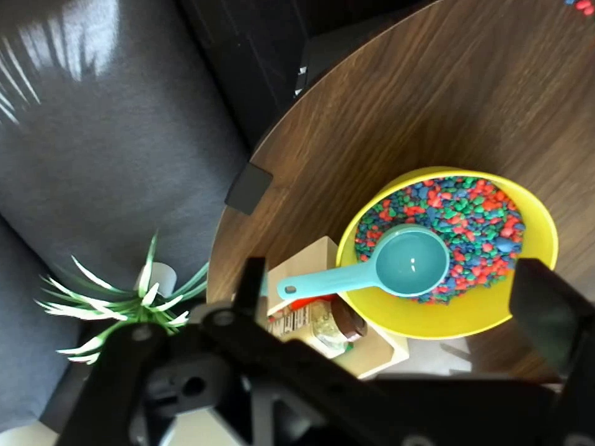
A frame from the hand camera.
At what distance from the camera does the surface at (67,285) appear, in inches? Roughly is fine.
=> It's about 54 inches away.
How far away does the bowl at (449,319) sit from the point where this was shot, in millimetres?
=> Approximately 419 millimetres.
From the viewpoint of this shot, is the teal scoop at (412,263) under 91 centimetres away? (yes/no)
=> Yes.
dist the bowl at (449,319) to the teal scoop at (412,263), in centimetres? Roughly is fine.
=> Approximately 8 centimetres.
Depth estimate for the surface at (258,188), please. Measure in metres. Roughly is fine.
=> Close to 0.42 metres.
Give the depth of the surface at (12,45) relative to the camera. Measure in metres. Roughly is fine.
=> 0.98 metres, roughly.
